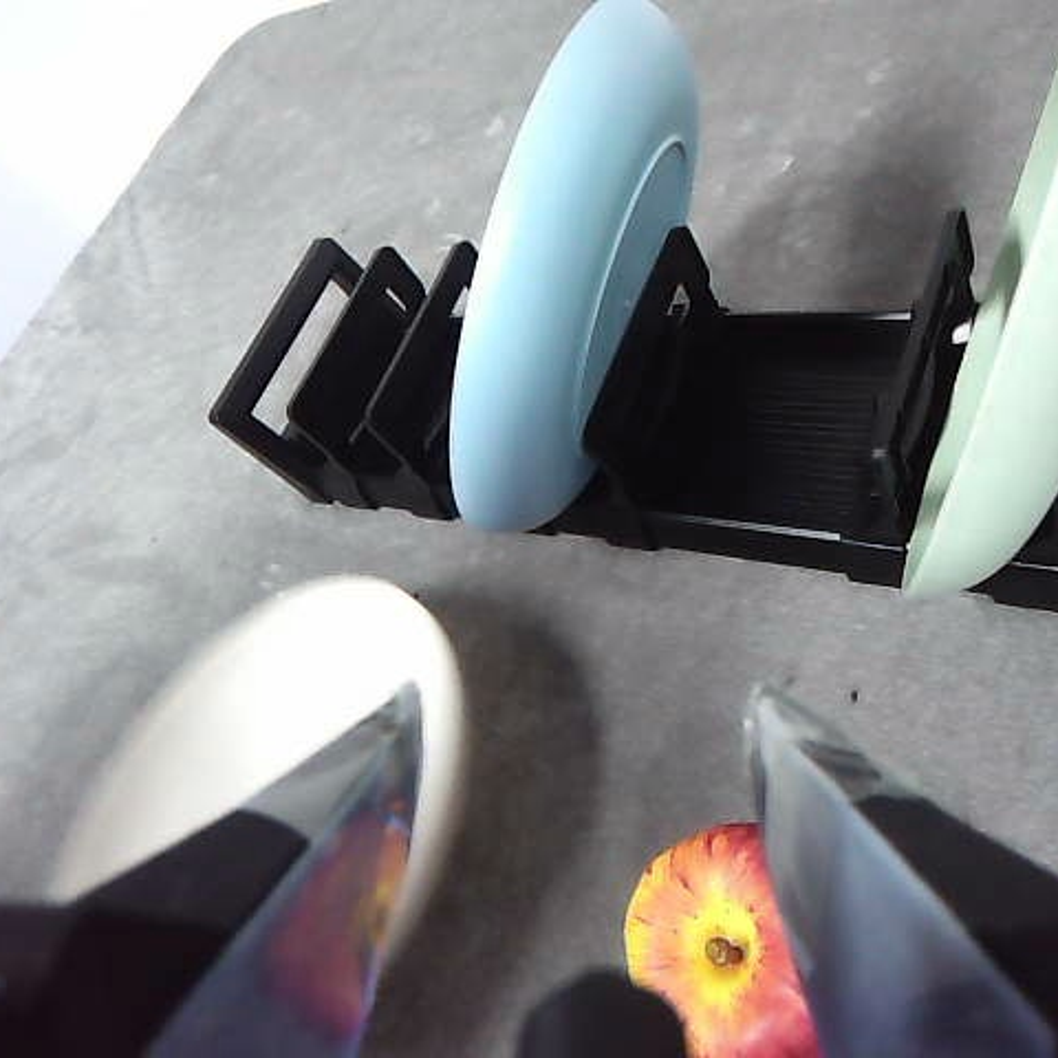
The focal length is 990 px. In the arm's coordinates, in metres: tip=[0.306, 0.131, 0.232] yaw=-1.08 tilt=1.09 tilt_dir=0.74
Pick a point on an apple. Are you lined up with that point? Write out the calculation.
Apple: pixel (706, 937)
Going straight down, the gripper lands at: (894, 1042)
Error right in the picture ≈ -0.035 m
Error up in the picture ≈ 0.017 m
Picture right, in the arm's axes = (cos(yaw), sin(yaw)) = (cos(-1.08), sin(-1.08)) = (0.471, -0.882)
Picture up, in the arm's axes = (-sin(yaw), cos(yaw)) = (0.882, 0.471)
Move = error right × picture right + error up × picture up = -0.035 × (0.471, -0.882) + 0.017 × (0.882, 0.471) = (-0.001, 0.039) m
New position = tip + move = (0.306, 0.131) + (-0.001, 0.039) = (0.305, 0.170) m
Length of the move = √((-0.001)² + 0.039²) = 0.039 m
Lined up (within 0.02 m)? 0.039 ≥ 0.02, so no
